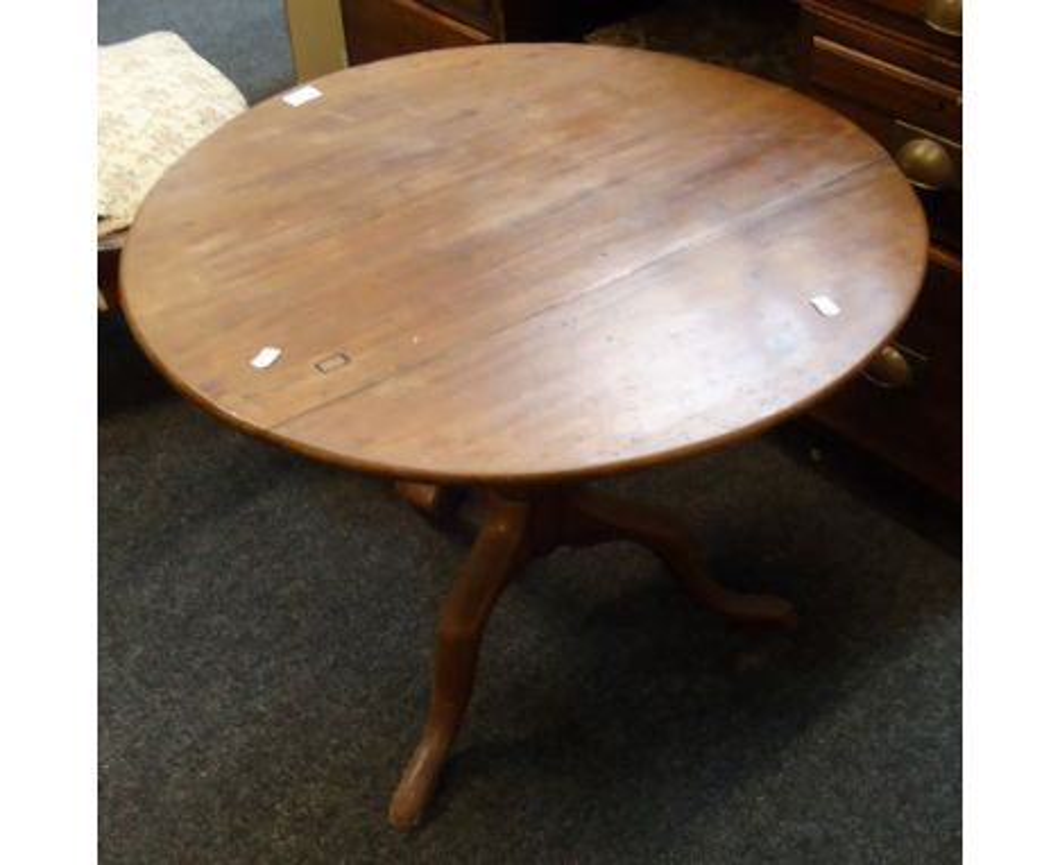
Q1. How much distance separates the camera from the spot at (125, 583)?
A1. 230 centimeters

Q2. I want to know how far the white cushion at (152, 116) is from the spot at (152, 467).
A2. 48 centimeters

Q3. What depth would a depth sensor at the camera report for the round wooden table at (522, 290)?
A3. 173 centimeters

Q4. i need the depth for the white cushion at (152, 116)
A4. 250 centimeters

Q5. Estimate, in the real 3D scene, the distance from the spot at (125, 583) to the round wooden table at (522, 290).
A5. 83 centimeters

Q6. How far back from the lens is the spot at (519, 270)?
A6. 176 centimeters

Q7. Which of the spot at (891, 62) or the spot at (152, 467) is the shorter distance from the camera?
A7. the spot at (891, 62)

